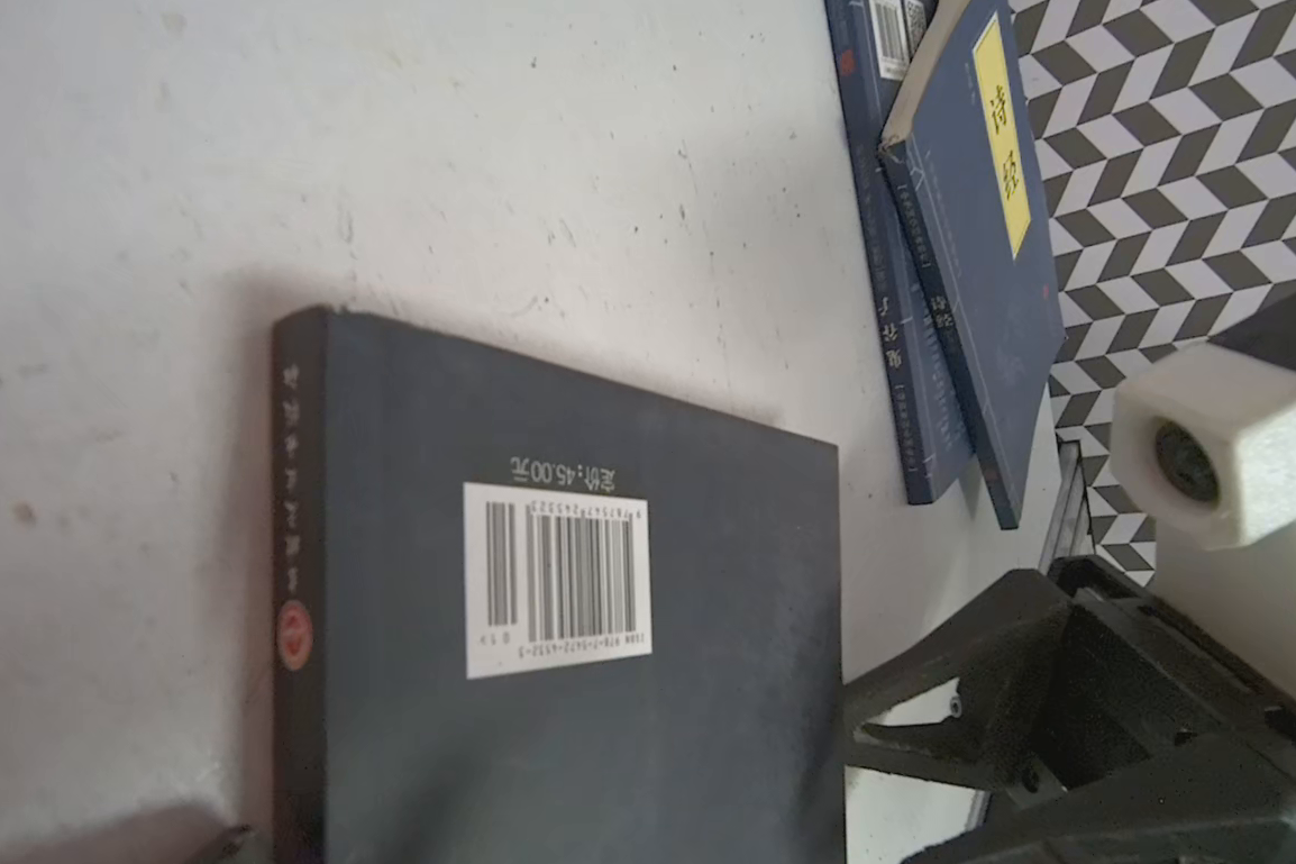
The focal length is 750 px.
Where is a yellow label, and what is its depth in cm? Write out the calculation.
Position in the image: (1003, 135)
Edge pixels: (984, 30), (1020, 248)
Size in the image = sqrt((1020 - 984)^2 + (248 - 30)^2) = 221 px
Real size ≈ 9.8 cm
Depth = focal length * real size / size in the image = 750 * 9.8 / 221 = 33.3 cm
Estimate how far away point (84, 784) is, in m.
0.09
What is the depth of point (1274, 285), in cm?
51.4
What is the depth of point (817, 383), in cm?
26.3
